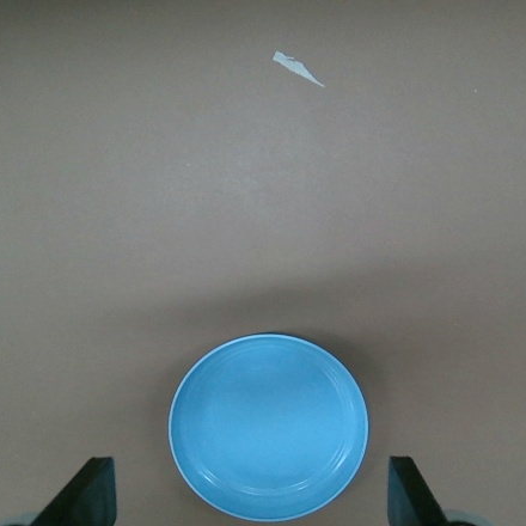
Prompt: So how far away from us is the blue plate at (268, 427) in this picture in cm?
Response: 47.8 centimeters or so.

